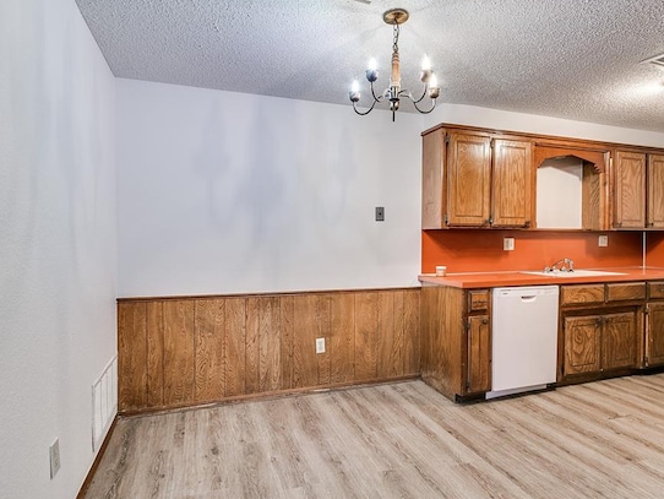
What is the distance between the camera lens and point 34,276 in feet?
5.15

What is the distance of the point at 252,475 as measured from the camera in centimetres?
228

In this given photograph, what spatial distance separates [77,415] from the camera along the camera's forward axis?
6.78 ft

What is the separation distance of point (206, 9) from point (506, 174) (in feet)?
8.81

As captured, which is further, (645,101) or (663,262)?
(663,262)

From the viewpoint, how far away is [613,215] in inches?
153

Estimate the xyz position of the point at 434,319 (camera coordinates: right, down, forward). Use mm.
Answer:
(883, 597, 3489)

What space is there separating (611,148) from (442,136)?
191cm

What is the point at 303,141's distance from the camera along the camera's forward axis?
340 centimetres

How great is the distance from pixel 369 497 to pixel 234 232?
2048 millimetres

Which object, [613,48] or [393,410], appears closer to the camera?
[613,48]

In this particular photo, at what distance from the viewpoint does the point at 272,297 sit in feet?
11.0

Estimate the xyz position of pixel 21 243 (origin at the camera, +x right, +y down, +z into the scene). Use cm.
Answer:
(-105, -2, 146)

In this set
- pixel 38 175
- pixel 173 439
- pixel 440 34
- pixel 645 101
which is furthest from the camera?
pixel 645 101

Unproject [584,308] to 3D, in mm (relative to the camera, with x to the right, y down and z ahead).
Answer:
(2178, 504, 3416)

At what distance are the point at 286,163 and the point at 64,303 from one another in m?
1.93

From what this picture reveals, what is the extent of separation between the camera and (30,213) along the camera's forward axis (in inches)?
60.4

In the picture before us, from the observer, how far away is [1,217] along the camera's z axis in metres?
1.33

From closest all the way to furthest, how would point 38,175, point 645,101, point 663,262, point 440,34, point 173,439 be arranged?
point 38,175, point 440,34, point 173,439, point 645,101, point 663,262

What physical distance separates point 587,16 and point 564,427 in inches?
98.7

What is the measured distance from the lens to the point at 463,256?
3781 mm

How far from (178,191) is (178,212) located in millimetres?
156

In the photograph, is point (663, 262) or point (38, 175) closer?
point (38, 175)
